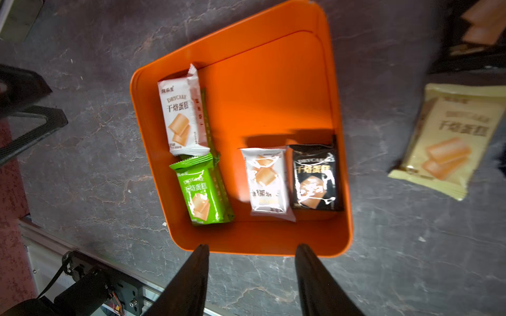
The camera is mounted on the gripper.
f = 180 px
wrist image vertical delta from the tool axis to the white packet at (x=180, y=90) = Up: 6.1 centimetres.
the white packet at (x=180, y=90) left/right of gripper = Left.
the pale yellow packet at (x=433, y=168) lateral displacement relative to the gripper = Right: 15.2 centimetres.
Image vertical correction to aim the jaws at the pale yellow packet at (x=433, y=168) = Up.
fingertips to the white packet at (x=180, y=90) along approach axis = 13.4 centimetres.
